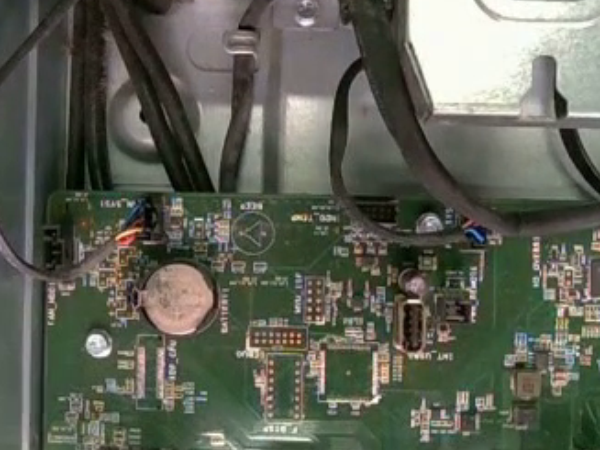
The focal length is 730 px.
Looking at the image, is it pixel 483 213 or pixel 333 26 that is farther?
pixel 333 26

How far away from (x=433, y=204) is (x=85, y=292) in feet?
0.340

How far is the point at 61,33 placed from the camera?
0.725 ft

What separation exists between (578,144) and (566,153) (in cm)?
1.1

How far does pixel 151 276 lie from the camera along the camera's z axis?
0.669ft

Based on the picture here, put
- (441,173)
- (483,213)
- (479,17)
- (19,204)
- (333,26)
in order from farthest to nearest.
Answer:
(333,26), (19,204), (483,213), (441,173), (479,17)

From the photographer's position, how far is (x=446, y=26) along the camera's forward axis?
12.6 cm

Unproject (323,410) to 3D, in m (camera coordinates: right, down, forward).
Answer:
(0.007, 0.053, 0.207)

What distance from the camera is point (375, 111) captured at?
0.223m

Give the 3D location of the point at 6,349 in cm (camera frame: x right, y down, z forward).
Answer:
(-7.8, 3.3, 19.3)

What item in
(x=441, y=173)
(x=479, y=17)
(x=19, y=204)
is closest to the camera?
(x=479, y=17)

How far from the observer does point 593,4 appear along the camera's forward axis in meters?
0.126

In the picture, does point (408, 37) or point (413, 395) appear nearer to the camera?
point (408, 37)

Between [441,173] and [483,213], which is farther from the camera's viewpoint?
[483,213]

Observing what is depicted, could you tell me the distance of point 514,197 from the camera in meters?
0.220

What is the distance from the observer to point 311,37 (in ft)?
0.733

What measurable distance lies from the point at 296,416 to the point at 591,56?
128 mm

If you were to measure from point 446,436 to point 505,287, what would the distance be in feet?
0.151

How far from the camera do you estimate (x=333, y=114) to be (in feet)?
0.728

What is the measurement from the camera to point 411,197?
208mm

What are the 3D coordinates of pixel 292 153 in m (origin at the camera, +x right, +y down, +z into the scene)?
(-0.002, -0.022, 0.224)

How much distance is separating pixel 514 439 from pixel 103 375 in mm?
120

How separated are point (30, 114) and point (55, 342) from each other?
0.065 m
